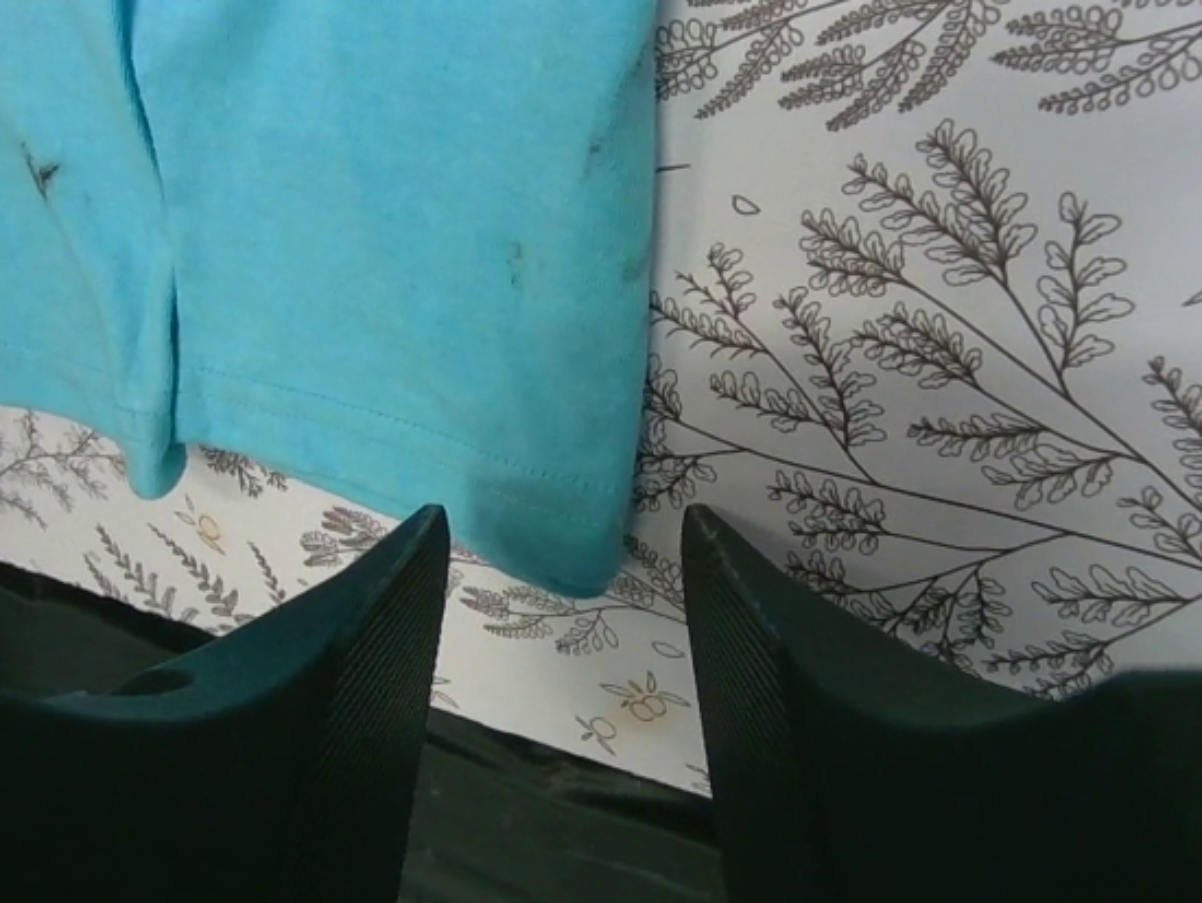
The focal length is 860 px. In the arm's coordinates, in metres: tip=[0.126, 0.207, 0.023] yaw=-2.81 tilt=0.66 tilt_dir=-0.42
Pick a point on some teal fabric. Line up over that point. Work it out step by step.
Teal fabric: at (267, 171)
Where the gripper would land: (574, 516)
Offset right in the picture ≈ -0.068 m
Offset up in the picture ≈ 0.054 m
Picture right, in the arm's axes = (cos(yaw), sin(yaw)) = (cos(-2.81), sin(-2.81)) = (-0.946, -0.326)
Picture up, in the arm's axes = (-sin(yaw), cos(yaw)) = (0.326, -0.946)
Move = offset right * picture right + offset up * picture up = -0.068 * (-0.946, -0.326) + 0.054 * (0.326, -0.946) = (0.082, -0.029) m
New position = tip + move = (0.126, 0.207) + (0.082, -0.029) = (0.208, 0.178) m
Length of the move = sqrt(0.082^2 + (-0.029)^2) = 0.087 m
Lined up before moving (within 0.02 m)? 0.087 >= 0.02, so no
